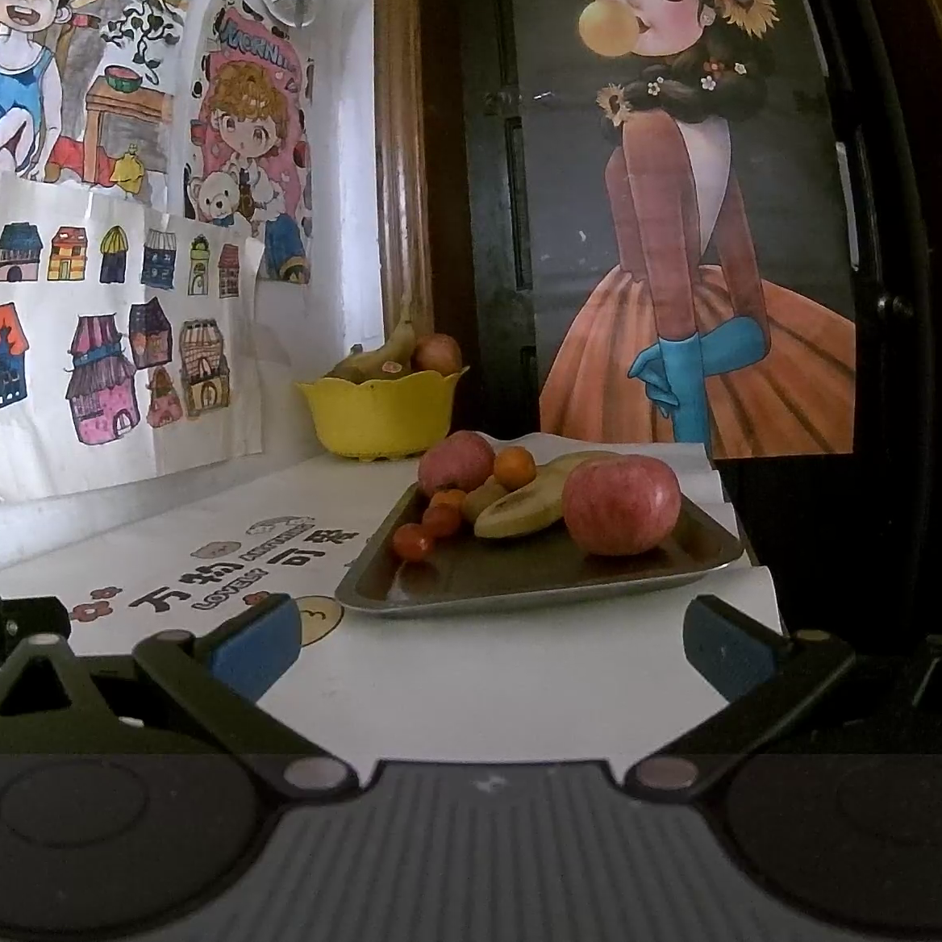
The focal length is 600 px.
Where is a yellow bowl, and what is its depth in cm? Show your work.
Location: (376, 418)
Edge pixels: (313, 420), (451, 412)
Apparent size = sqrt((451 - 313)**2 + (420 - 412)**2) = 138 px
Real size ~ 16.8 cm
Depth = focal length * real size / apparent size = 600 * 16.8 / 138 = 73.0 cm
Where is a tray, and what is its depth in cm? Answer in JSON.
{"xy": [466, 574], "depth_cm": 33.6}
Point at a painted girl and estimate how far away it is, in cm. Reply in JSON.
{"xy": [681, 348], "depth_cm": 100.6}
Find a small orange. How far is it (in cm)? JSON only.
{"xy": [515, 465], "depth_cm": 44.8}
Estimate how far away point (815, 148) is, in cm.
89.9
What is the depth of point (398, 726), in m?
0.194
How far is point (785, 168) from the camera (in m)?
0.916
